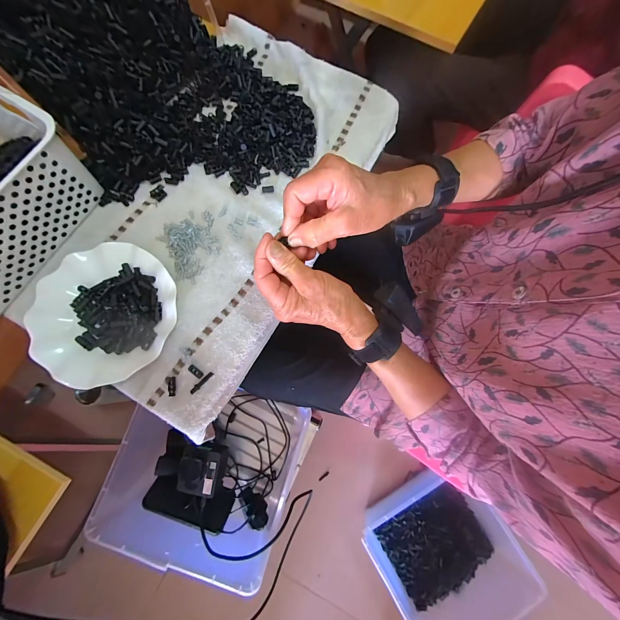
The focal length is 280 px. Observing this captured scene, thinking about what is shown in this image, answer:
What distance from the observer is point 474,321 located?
0.303m

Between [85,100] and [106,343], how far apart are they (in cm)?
33.0

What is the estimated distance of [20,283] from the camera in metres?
0.378

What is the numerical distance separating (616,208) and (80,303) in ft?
1.820

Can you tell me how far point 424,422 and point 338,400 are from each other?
0.475 ft

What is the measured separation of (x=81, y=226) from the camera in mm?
407

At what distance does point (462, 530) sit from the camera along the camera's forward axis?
741mm

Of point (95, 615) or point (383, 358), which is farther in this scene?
point (95, 615)

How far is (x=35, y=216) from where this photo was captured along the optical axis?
13.93 inches

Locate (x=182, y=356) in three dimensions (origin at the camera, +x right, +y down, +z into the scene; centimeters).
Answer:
(-17.0, 6.2, 37.3)

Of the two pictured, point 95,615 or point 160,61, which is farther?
point 95,615

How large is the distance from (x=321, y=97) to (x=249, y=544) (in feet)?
2.502

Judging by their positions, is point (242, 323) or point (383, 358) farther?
point (242, 323)

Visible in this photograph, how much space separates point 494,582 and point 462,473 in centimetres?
73.4

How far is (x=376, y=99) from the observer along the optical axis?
0.474 metres

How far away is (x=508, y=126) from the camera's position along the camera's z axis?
12.22 inches

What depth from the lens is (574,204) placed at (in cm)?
22.3

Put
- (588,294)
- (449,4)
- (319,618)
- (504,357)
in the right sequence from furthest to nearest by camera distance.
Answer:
1. (319,618)
2. (449,4)
3. (504,357)
4. (588,294)

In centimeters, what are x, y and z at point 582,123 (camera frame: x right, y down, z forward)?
(24.3, -16.7, 25.0)

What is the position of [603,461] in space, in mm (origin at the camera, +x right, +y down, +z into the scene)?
(176, 91, 168)

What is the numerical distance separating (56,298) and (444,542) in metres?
0.990

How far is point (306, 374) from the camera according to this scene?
42.7 cm

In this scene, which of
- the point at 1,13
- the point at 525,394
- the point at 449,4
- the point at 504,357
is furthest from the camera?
the point at 449,4
